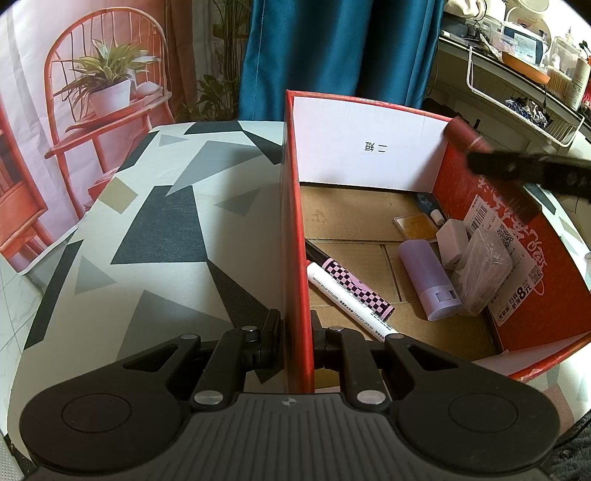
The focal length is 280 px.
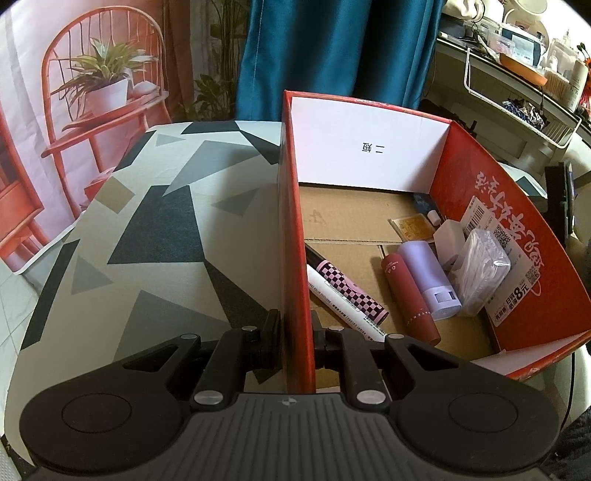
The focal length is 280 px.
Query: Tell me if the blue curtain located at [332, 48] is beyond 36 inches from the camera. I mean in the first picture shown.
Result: No
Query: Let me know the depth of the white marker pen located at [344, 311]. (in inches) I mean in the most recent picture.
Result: I'd estimate 7.9 inches.
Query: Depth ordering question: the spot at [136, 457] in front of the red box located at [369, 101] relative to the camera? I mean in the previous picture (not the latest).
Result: Yes
